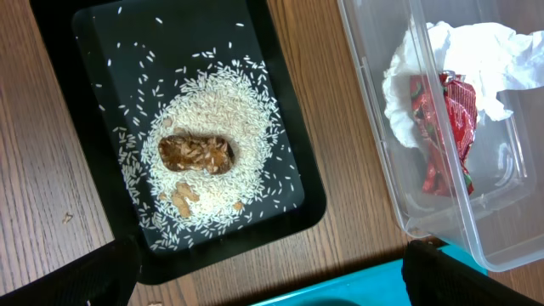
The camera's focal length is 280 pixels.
* **point 429,67 camera range (centimeters):** 20.6
* **point 63,137 camera depth (centimeters):** 25.6
* **camera range to point 322,187 (centimeters):** 26.4
* **depth to point 367,276 (centimeters):** 30.7
* **point 325,85 observed depth (centimeters):** 30.1
* **camera depth of point 381,58 (centimeters):** 28.9
* **point 18,279 range from camera (centimeters):** 25.1
